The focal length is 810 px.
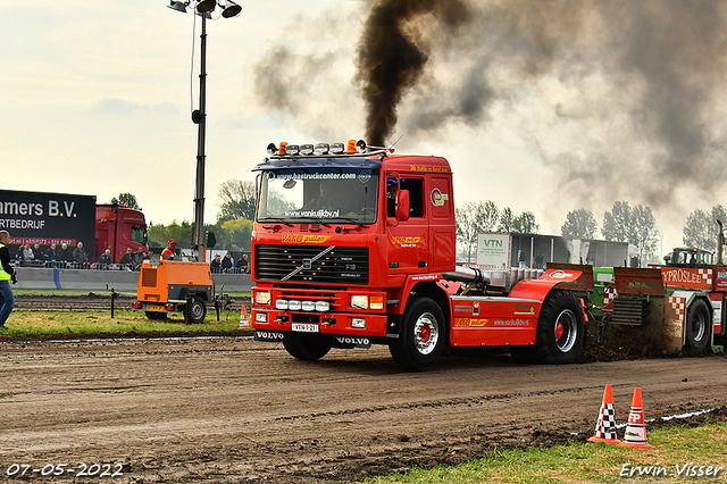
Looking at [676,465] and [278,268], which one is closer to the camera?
[676,465]

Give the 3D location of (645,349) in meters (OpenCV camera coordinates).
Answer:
(5.62, 2.14, 16.16)

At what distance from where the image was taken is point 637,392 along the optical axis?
771cm

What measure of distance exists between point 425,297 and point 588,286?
477 centimetres

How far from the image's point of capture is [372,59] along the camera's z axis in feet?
58.8

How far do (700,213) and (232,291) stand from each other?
23.3 m

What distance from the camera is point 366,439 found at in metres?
7.69

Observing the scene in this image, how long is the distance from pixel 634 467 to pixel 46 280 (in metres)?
28.0

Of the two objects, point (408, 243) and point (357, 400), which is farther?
point (408, 243)

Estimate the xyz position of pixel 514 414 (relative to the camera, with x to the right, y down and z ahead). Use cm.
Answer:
(173, 198, 932)

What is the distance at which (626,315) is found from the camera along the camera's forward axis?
16.4 m

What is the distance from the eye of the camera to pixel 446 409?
9.41m

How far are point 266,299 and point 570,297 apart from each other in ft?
18.9

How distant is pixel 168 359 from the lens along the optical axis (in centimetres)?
1271

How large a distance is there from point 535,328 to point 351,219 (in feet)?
14.4

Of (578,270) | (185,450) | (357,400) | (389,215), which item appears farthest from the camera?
(578,270)

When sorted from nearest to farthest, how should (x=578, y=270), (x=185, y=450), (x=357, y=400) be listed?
1. (x=185, y=450)
2. (x=357, y=400)
3. (x=578, y=270)

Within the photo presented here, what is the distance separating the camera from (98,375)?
35.4ft

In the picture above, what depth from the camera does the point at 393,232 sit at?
11773mm

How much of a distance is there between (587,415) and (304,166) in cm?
548

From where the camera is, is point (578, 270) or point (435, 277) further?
point (578, 270)

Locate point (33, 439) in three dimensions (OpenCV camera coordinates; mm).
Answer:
(-2875, 1717, 7070)

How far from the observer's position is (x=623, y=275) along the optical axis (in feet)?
54.6
